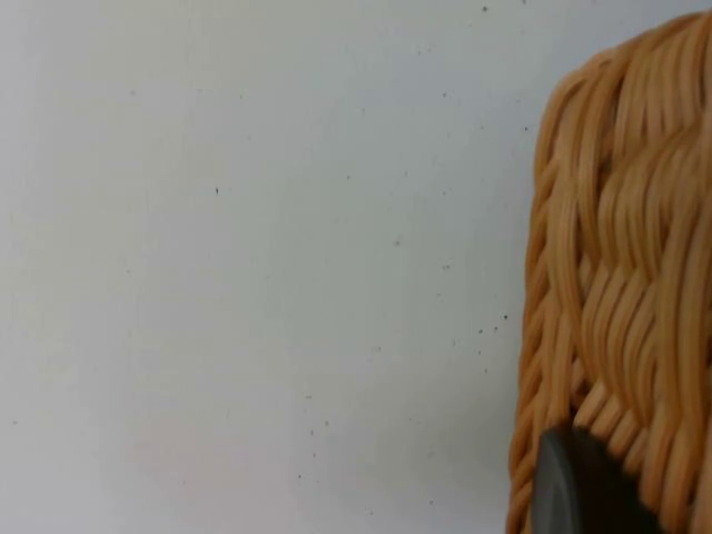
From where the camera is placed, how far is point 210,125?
171 millimetres

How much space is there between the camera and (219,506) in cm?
19.0

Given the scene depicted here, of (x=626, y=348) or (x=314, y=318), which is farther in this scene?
(x=314, y=318)

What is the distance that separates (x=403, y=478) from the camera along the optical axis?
0.213 m

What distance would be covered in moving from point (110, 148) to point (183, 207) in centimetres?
2.2

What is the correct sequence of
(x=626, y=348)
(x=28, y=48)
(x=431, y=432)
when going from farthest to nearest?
(x=431, y=432)
(x=28, y=48)
(x=626, y=348)

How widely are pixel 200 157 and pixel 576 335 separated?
0.331ft

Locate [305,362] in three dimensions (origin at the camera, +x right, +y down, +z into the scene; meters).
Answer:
(-0.016, 0.023, 0.192)

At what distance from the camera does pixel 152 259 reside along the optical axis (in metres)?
0.171

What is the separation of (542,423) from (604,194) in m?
0.048

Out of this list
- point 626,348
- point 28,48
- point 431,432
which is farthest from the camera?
point 431,432

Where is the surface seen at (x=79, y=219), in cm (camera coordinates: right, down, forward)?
(-6.6, -1.4, 16.2)

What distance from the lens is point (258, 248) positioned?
0.182 m

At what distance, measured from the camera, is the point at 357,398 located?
7.91 inches

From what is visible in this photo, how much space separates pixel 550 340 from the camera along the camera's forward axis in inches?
5.27

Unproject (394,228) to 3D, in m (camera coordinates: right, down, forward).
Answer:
(0.010, -0.015, 0.196)

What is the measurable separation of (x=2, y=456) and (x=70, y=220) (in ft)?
0.193

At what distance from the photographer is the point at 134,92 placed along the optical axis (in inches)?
6.39

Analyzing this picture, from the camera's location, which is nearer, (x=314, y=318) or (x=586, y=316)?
(x=586, y=316)

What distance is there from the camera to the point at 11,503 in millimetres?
167

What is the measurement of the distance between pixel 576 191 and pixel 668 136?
1.9 cm

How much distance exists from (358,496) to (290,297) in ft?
0.219

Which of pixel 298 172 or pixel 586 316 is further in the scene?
pixel 298 172
